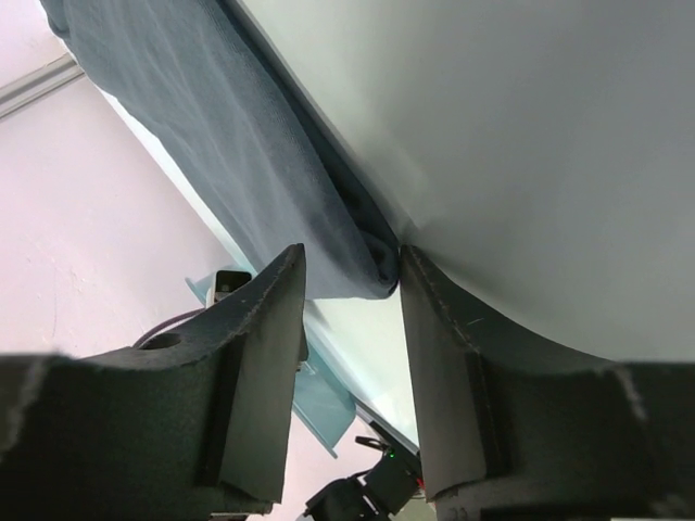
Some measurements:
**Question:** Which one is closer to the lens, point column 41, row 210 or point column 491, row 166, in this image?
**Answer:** point column 491, row 166

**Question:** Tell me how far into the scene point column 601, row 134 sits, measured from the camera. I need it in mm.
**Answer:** 76

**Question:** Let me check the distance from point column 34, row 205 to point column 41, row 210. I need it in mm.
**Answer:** 12

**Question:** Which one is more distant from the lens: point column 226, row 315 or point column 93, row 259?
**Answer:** point column 93, row 259

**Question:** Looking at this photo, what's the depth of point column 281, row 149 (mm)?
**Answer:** 152

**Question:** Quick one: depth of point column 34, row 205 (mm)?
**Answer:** 711

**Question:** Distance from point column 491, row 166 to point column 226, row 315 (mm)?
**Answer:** 70

